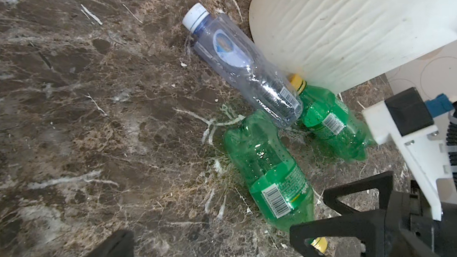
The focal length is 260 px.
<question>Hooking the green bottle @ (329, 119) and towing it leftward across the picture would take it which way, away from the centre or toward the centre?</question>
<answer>Toward the centre.</answer>
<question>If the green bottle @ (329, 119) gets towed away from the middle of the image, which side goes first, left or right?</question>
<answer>Right.</answer>
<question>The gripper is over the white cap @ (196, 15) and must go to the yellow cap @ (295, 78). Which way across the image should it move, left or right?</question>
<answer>Right.</answer>
